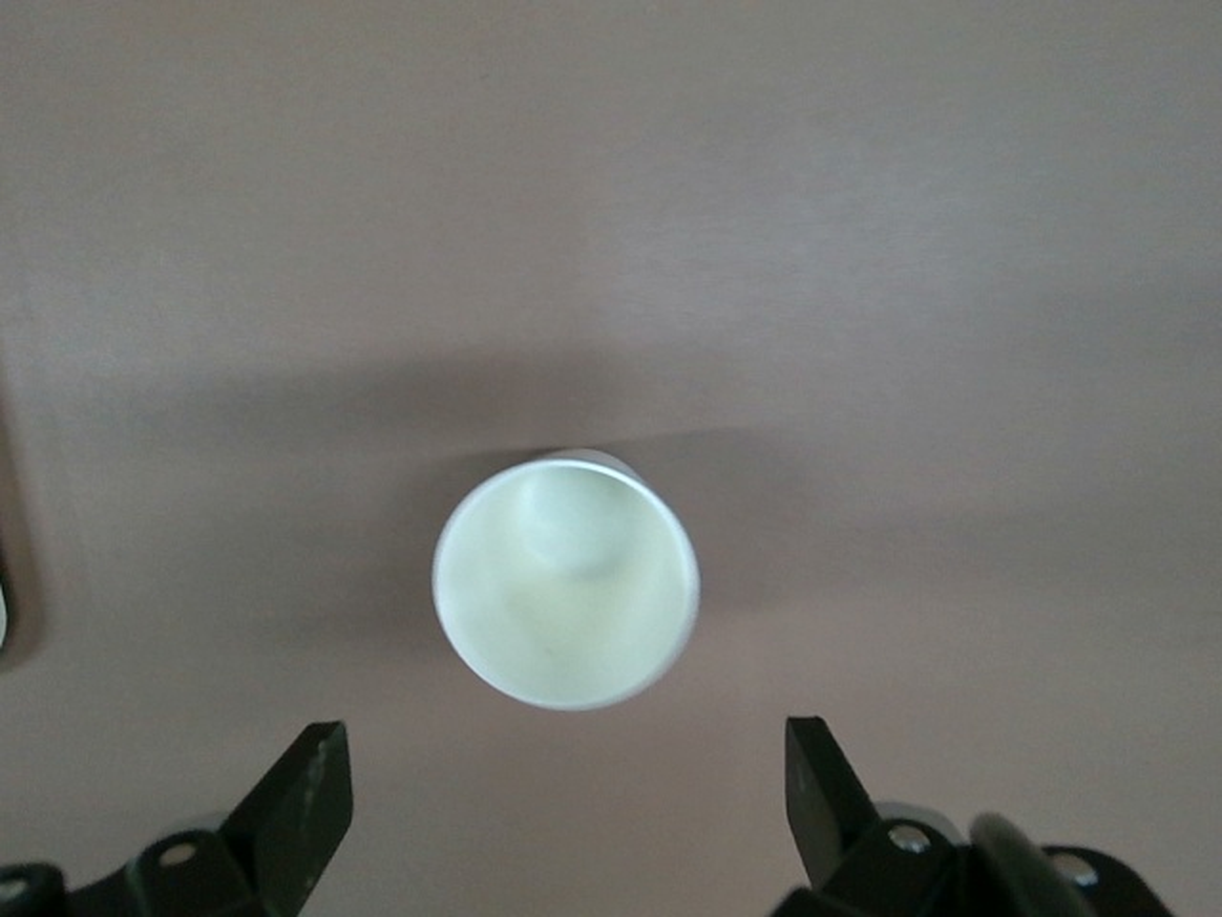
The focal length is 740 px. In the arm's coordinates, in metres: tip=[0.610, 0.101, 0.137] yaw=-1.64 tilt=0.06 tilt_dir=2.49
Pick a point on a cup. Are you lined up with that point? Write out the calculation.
Cup: at (566, 574)
Where the gripper would land: (595, 558)
Gap right in the image ≈ -0.012 m
Gap up in the image ≈ -0.006 m
Image right, in the arm's axes = (cos(yaw), sin(yaw)) = (cos(-1.64), sin(-1.64)) = (-0.069, -0.998)
Image up, in the arm's axes = (-sin(yaw), cos(yaw)) = (0.998, -0.069)
Move = gap right × image right + gap up × image up = -0.012 × (-0.069, -0.998) + (-0.006) × (0.998, -0.069) = (-0.005, 0.012) m
Target = tip + move = (0.610, 0.101) + (-0.005, 0.012) = (0.605, 0.113) m
Length of the move = √((-0.005)² + 0.012²) = 0.013 m
Lined up (within 0.02 m)? 0.013 < 0.02, so yes
